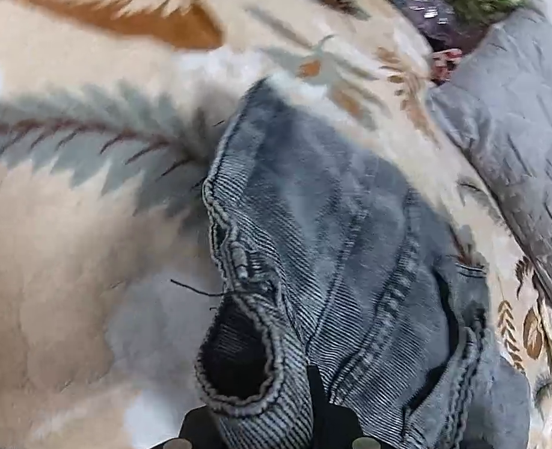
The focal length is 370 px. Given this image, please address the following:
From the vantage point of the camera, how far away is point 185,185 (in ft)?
0.552

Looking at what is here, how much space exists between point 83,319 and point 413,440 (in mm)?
175

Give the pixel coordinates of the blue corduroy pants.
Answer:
(327, 254)

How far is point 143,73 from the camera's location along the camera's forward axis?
17.7 cm

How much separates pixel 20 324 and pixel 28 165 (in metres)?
0.064

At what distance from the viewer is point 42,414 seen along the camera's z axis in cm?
10.1

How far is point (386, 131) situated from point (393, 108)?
0.064 meters

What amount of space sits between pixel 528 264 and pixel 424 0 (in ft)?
1.762

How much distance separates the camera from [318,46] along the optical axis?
0.337 metres

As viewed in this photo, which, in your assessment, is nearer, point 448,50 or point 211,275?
point 211,275

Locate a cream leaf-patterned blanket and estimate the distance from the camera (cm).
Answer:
(26, 242), 11.6 cm

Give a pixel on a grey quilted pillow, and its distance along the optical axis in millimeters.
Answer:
(537, 133), 494 millimeters

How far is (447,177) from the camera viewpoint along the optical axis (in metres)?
0.439

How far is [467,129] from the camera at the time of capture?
50.6 cm

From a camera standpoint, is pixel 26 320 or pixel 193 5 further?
pixel 193 5

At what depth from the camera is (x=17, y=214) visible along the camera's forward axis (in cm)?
11.7

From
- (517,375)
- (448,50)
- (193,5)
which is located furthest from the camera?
(448,50)

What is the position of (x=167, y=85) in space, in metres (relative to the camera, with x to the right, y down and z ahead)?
(-0.057, -0.077, 0.185)

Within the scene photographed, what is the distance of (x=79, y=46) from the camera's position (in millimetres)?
158

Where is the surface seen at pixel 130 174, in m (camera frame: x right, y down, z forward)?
(-0.063, -0.024, 0.153)
